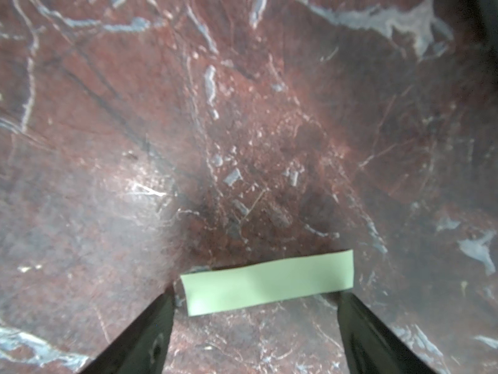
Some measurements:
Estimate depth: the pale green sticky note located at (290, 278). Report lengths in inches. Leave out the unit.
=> 3.7
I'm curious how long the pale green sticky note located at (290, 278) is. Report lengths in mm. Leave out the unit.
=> 77
